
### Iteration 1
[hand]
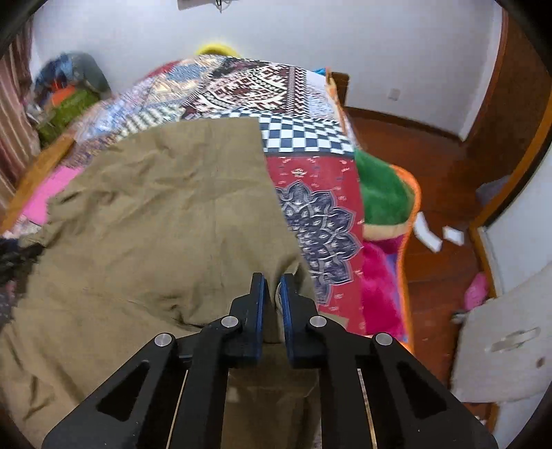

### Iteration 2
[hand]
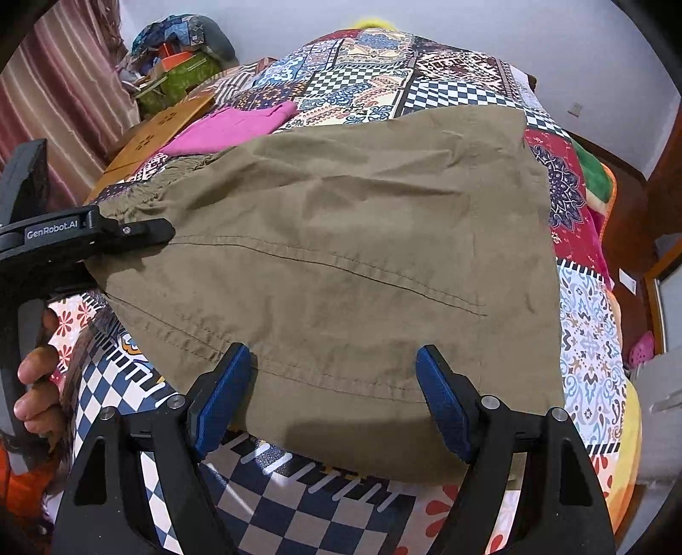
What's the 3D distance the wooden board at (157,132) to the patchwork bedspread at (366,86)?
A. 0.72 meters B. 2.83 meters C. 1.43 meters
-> A. 0.72 meters
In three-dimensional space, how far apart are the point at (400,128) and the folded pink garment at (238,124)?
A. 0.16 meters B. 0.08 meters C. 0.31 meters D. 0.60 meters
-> C. 0.31 meters
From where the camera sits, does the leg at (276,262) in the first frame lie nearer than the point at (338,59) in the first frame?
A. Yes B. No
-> A. Yes
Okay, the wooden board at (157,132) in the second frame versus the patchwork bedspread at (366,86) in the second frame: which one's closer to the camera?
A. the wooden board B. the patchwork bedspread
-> B. the patchwork bedspread
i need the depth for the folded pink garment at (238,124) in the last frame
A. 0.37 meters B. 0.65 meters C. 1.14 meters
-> A. 0.37 meters
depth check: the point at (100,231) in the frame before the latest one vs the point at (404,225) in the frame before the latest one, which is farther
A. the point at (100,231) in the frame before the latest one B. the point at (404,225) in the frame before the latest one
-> B. the point at (404,225) in the frame before the latest one
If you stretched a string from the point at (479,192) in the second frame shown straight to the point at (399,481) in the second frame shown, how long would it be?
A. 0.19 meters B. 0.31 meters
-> A. 0.19 meters
